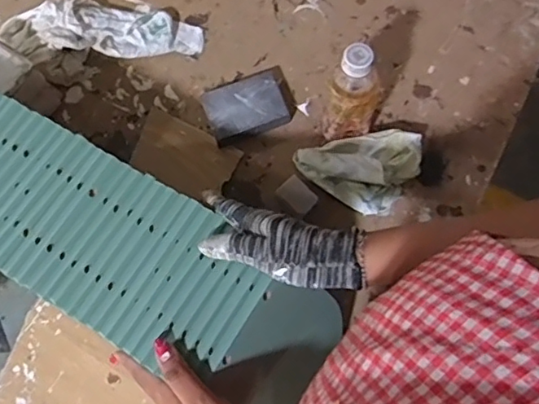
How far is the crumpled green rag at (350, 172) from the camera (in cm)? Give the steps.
Opposite edges: (294, 166), (422, 139)
Actual size ~ 15.6 cm
Size in the image = sqrt((422 - 294)**2 + (166 - 139)**2) = 131 px
Focal length ~ 550 px
Distance from the camera = focal length * actual size / size in the image = 550 * 15.6 / 131 = 65.5 cm
